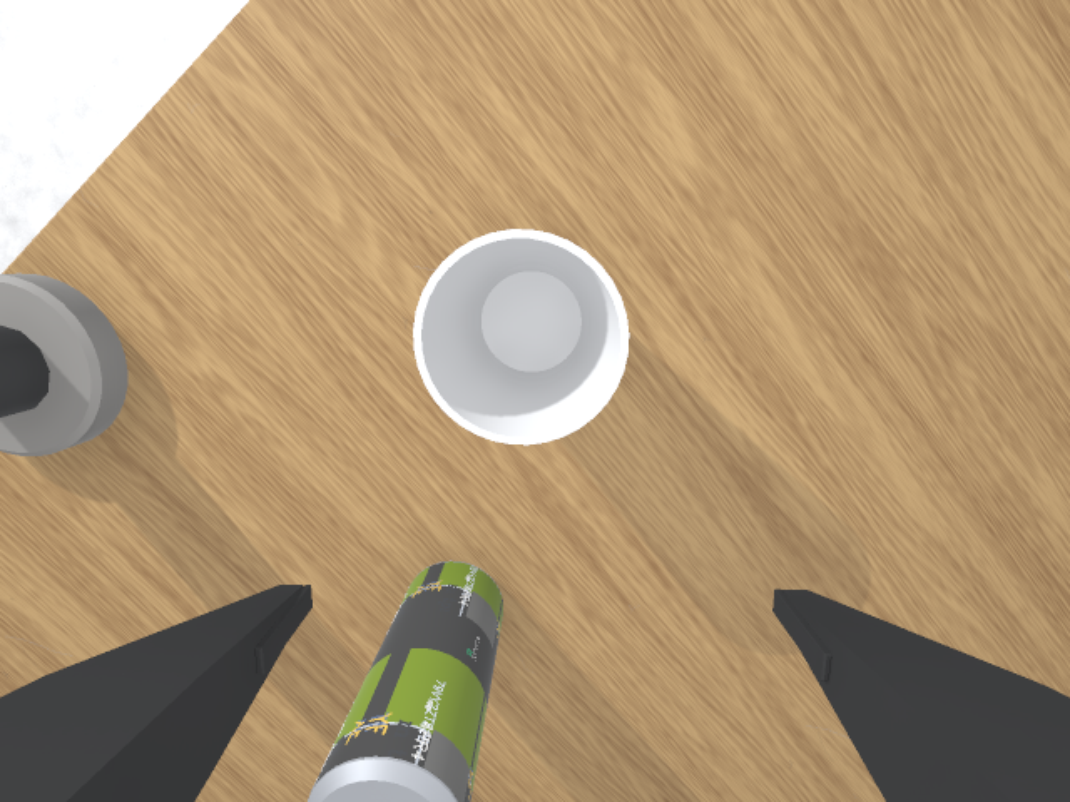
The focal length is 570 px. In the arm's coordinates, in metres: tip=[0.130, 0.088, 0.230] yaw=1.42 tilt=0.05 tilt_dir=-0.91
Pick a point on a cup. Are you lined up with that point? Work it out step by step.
Cup: pixel (520, 336)
Going straight down, the gripper lands at: (554, 396)
Error right in the picture ≈ -0.017 m
Error up in the picture ≈ 0.030 m
Picture right, in the arm's axes = (cos(yaw), sin(yaw)) = (cos(1.42), sin(1.42)) = (0.150, 0.989)
Picture up, in the arm's axes = (-sin(yaw), cos(yaw)) = (-0.989, 0.150)
Move = error right × picture right + error up × picture up = -0.017 × (0.150, 0.989) + 0.030 × (-0.989, 0.150) = (-0.032, -0.012) m
Goal = tip + move = (0.130, 0.088) + (-0.032, -0.012) = (0.098, 0.076) m
Length of the move = √((-0.032)² + (-0.012)²) = 0.034 m
Lined up (within 0.02 m)? 0.034 ≥ 0.02, so no
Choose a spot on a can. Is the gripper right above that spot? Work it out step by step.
Can: pixel (422, 695)
Going straight down, the gripper lands at: (554, 396)
Error right in the picture ≈ -0.047 m
Error up in the picture ≈ -0.090 m
Picture right, in the arm's axes = (cos(yaw), sin(yaw)) = (cos(1.42), sin(1.42)) = (0.150, 0.989)
Picture up, in the arm's axes = (-sin(yaw), cos(yaw)) = (-0.989, 0.150)
Move = error right × picture right + error up × picture up = -0.047 × (0.150, 0.989) + (-0.090) × (-0.989, 0.150) = (0.082, -0.060) m
Goal = tip + move = (0.130, 0.088) + (0.082, -0.060) = (0.212, 0.028) m
Length of the move = √(0.082² + (-0.060)²) = 0.102 m
Lined up (within 0.02 m)? 0.102 ≥ 0.02, so no
